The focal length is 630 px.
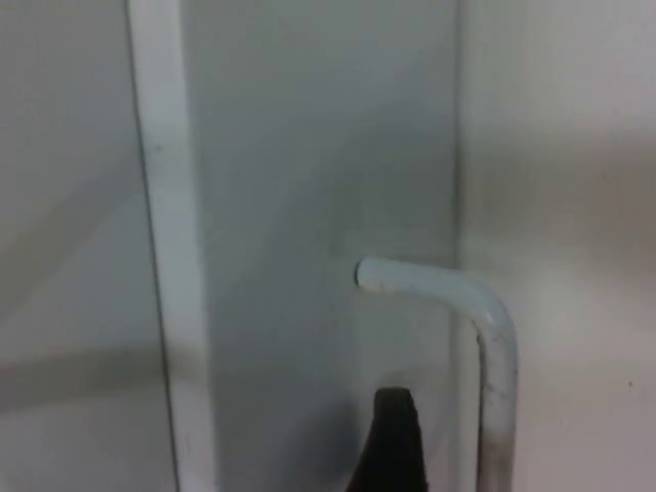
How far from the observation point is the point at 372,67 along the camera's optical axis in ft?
0.379

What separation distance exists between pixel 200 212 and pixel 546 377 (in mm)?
97

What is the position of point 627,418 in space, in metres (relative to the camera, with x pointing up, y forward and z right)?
(-0.036, 0.142, 0.066)

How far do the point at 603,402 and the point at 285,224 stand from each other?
88 mm

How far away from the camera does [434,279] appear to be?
126 mm

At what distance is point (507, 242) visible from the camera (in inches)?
5.92

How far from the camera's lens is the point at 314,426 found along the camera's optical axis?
11.7 cm

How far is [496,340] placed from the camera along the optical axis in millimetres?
127

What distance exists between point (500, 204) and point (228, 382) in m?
0.081

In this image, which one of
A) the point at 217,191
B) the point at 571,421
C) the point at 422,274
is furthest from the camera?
the point at 571,421

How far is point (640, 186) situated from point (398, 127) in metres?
0.052

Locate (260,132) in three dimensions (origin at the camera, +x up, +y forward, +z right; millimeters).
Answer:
(20, 101, -11)

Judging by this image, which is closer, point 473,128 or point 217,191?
point 217,191

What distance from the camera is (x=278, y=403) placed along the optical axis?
0.362ft

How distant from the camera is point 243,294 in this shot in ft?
0.336

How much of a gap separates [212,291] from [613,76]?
0.093 metres

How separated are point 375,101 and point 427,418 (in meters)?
0.071

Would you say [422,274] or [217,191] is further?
[422,274]

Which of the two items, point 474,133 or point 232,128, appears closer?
point 232,128

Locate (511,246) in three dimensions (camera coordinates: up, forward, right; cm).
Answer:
(0.3, 15.0, 4.3)

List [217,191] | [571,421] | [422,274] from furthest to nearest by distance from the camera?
1. [571,421]
2. [422,274]
3. [217,191]

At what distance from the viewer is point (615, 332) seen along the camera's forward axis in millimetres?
139

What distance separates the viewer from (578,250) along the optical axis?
0.141 meters
